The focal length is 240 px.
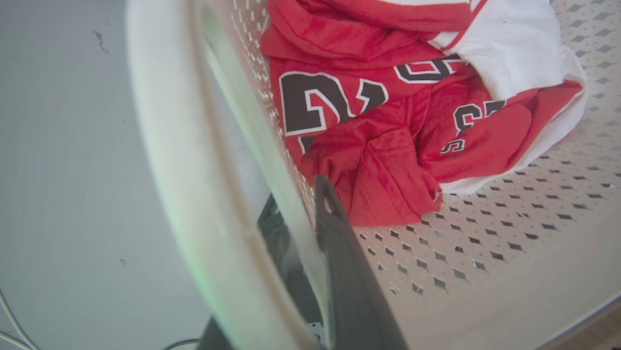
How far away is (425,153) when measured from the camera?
0.698 ft

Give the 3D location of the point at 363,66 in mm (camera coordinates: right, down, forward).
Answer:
(44, -83, 196)

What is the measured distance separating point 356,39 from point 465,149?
0.131 metres

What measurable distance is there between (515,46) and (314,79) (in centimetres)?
15.5

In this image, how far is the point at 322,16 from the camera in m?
0.179

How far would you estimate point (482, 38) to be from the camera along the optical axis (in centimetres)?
17.8

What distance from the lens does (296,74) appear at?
201mm

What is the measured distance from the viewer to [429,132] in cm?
20.9

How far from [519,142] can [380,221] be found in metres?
0.133

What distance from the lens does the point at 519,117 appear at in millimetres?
188

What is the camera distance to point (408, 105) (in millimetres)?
207

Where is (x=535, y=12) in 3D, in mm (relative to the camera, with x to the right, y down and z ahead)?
(173, -118, 173)

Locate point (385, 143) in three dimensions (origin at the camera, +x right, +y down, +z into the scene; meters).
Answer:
(0.066, -0.021, 0.209)

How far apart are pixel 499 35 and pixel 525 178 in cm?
12.1

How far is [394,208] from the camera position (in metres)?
0.211

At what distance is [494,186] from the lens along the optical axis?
21.0 centimetres

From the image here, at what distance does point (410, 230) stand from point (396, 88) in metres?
0.126

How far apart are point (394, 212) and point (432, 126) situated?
0.268ft
